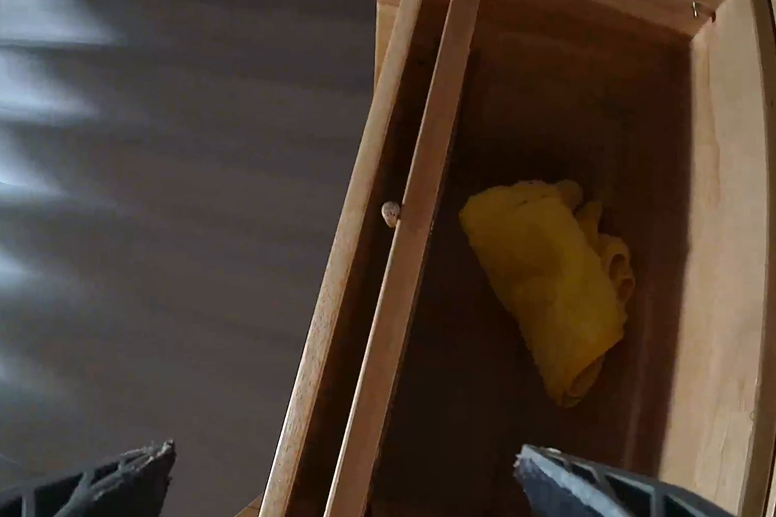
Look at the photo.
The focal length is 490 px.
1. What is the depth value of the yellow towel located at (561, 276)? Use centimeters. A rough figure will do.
34
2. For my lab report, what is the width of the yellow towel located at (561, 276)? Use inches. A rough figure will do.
4
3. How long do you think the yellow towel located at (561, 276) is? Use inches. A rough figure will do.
6
